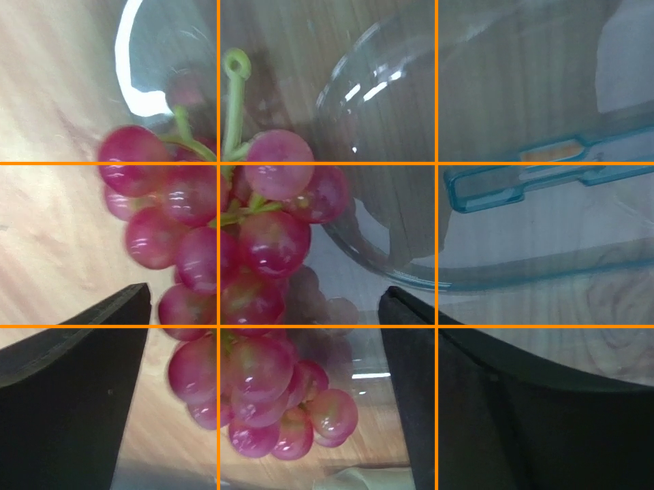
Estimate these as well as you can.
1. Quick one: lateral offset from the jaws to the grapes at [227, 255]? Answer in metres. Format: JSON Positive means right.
{"right_m": -0.009}
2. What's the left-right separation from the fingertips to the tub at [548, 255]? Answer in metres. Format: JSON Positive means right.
{"right_m": 0.094}
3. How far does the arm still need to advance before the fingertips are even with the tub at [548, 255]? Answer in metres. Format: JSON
{"value_m": 0.006}
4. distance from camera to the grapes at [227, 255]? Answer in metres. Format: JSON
{"value_m": 0.114}
